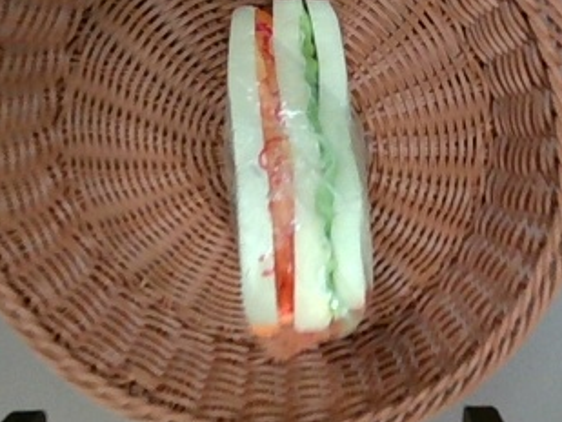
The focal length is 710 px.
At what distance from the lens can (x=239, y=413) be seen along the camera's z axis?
1.201 ft

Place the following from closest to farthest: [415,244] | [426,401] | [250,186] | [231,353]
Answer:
[250,186] → [426,401] → [415,244] → [231,353]

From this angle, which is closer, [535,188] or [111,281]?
[535,188]

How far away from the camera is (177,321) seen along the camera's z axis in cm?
39.4

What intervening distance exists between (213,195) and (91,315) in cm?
8.8

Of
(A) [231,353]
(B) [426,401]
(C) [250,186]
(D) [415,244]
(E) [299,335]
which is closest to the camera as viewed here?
(E) [299,335]

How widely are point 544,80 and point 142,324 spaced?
23.8cm

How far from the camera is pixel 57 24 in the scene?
33.9 centimetres

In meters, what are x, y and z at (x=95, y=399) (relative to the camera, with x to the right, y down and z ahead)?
(-0.091, 0.093, 0.363)

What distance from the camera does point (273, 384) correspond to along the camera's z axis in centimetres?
37.6

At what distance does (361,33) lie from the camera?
33.0cm

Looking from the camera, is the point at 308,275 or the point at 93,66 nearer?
the point at 308,275

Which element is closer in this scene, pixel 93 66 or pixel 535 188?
pixel 535 188

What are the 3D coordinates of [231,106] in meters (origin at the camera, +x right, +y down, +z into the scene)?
(-0.020, -0.043, 0.292)

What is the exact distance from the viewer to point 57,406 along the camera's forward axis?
1.423 feet

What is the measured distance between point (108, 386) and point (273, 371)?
84mm

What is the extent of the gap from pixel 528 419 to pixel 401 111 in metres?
0.199

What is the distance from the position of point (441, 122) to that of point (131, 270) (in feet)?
0.593

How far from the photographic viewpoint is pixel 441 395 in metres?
0.338

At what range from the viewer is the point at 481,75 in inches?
12.97

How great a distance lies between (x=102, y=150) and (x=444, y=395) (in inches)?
8.21

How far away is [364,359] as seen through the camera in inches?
14.62

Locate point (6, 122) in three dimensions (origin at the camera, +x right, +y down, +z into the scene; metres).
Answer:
(-0.129, -0.042, 0.346)
